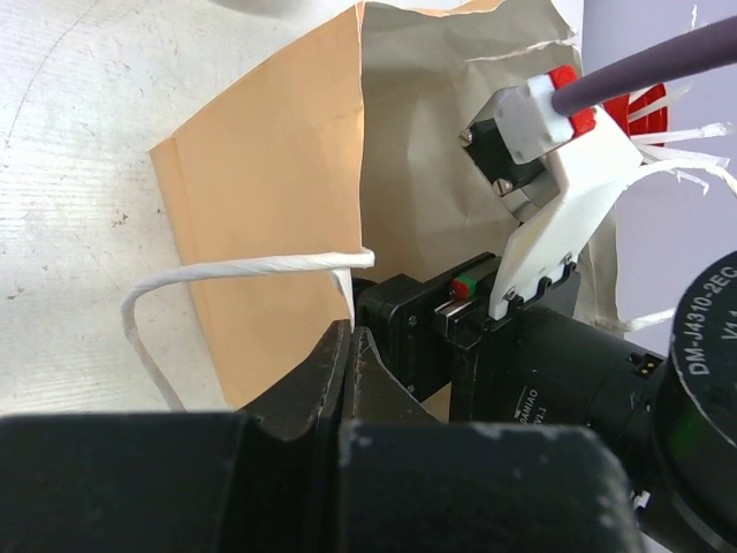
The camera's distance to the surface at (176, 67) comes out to 33.5 centimetres.
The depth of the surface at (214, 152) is 23.1 centimetres.
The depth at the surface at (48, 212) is 29.4 centimetres.
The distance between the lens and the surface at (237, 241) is 23.7 centimetres.
